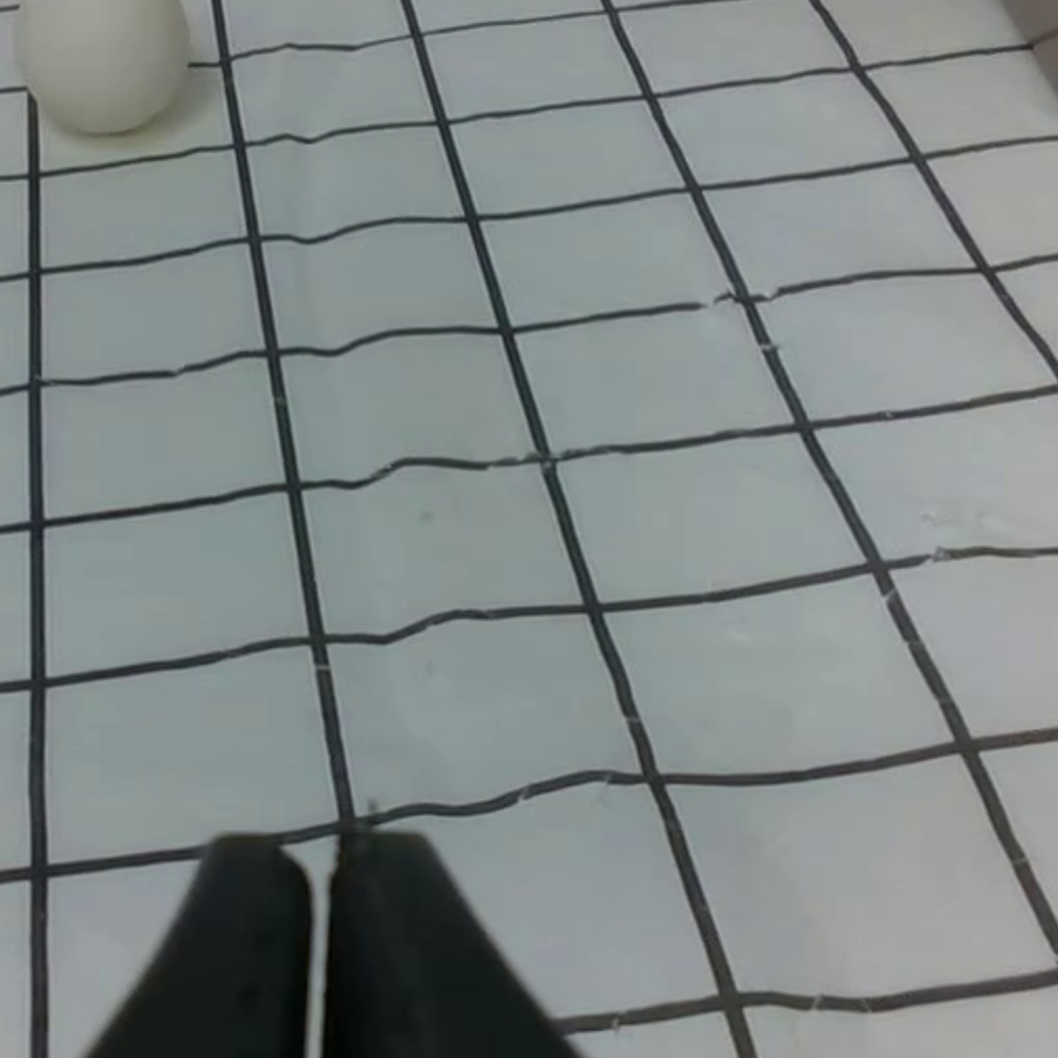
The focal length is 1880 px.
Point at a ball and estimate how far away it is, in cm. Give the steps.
Position in the image: (105, 42)
Opposite edges: (19, 65), (185, 24)
Span in the image = sqrt((185 - 19)^2 + (65 - 24)^2) = 171 px
Physical span: about 3.9 cm
Depth = focal length * physical span / span in the image = 1880 * 3.9 / 171 = 42.9 cm
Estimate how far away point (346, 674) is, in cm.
31.0
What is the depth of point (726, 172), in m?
0.406
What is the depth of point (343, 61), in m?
0.452
